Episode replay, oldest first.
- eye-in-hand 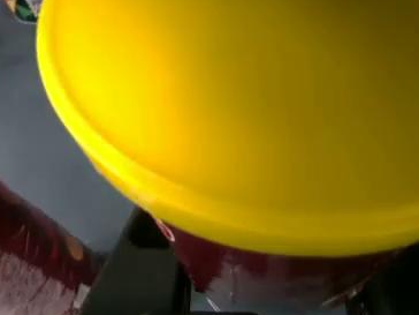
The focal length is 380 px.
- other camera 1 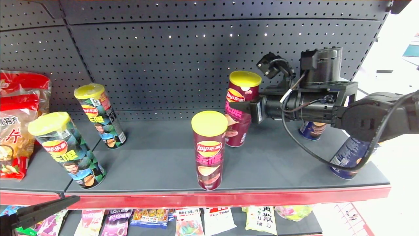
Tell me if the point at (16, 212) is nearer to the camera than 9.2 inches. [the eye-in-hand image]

Yep

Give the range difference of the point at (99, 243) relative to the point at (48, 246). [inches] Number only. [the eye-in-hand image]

5.1

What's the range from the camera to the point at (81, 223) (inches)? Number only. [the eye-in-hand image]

12.9

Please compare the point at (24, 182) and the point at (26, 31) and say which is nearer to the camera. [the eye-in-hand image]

point at (24, 182)

